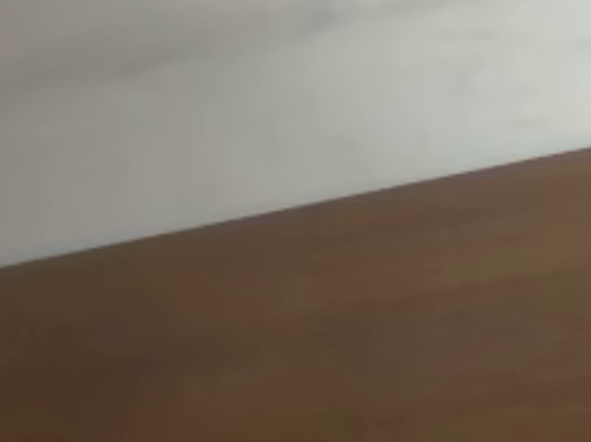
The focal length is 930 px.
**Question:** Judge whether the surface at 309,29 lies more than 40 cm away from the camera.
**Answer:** Yes

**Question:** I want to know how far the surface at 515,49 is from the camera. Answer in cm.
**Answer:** 58.9

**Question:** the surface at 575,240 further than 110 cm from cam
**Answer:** No

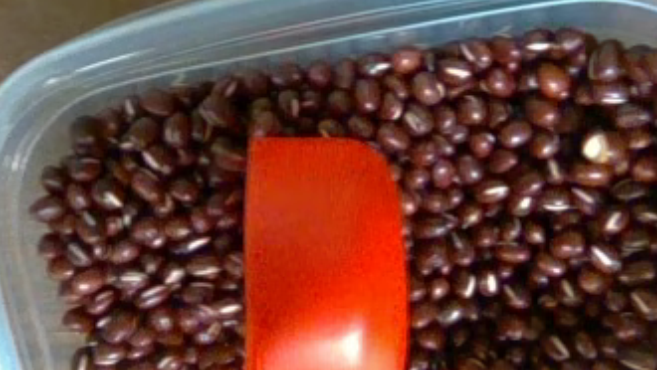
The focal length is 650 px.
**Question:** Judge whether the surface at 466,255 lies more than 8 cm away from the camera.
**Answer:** Yes

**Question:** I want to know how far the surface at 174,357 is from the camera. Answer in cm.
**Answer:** 14.7

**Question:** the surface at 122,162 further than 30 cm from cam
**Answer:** No

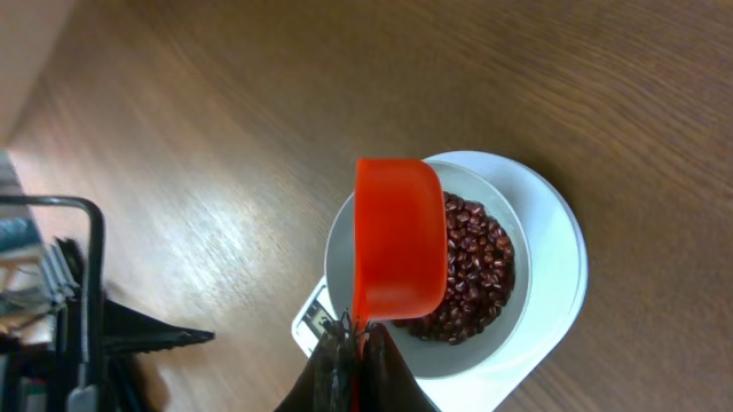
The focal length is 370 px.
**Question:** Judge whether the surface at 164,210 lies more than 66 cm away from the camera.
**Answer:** No

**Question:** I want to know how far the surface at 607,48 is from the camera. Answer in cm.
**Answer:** 25.5

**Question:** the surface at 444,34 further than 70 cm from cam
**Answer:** No

